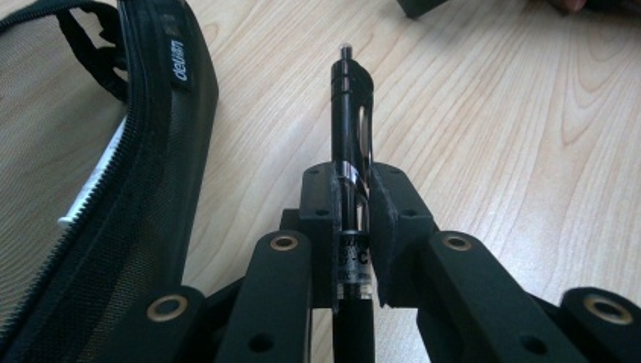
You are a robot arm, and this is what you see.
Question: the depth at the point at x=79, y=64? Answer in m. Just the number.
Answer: 0.202

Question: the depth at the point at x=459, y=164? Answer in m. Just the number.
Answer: 0.169

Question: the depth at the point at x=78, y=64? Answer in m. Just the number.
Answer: 0.202

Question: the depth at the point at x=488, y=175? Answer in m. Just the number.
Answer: 0.166

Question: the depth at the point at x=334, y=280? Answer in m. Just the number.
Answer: 0.084

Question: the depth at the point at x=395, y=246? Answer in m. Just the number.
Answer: 0.078

